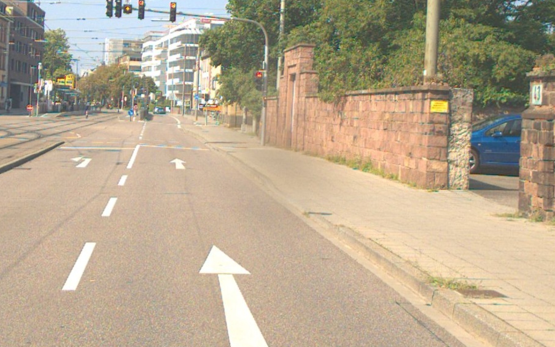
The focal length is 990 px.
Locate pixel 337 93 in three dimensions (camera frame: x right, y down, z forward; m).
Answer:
(1.68, -2.16, 28.46)

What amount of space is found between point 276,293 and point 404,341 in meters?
1.75

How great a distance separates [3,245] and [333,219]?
16.6 ft

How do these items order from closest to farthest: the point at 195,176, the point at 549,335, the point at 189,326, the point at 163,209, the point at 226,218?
the point at 549,335 → the point at 189,326 → the point at 226,218 → the point at 163,209 → the point at 195,176

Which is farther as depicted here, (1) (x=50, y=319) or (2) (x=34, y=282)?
(2) (x=34, y=282)

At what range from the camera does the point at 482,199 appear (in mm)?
18519

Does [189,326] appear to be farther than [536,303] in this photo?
No

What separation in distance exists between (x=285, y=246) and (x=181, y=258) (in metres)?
1.55

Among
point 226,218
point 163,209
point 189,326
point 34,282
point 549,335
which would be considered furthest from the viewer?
point 163,209

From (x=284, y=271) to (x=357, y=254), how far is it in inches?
59.8

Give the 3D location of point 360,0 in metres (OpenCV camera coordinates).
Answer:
(3.64, -7.22, 43.80)

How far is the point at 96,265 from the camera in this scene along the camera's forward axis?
32.9 ft

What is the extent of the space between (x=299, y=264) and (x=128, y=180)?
38.6 feet

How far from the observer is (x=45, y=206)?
15.8m

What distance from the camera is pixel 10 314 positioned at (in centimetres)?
745

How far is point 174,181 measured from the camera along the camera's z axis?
21.8 metres

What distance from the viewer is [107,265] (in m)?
9.97

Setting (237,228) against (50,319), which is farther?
(237,228)

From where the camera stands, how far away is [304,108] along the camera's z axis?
119 feet

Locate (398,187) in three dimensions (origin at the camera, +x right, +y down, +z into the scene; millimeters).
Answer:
(2394, 263, 20243)

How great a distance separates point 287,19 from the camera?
55068mm

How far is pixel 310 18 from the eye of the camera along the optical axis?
53542 mm

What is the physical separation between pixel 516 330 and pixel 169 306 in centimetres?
267
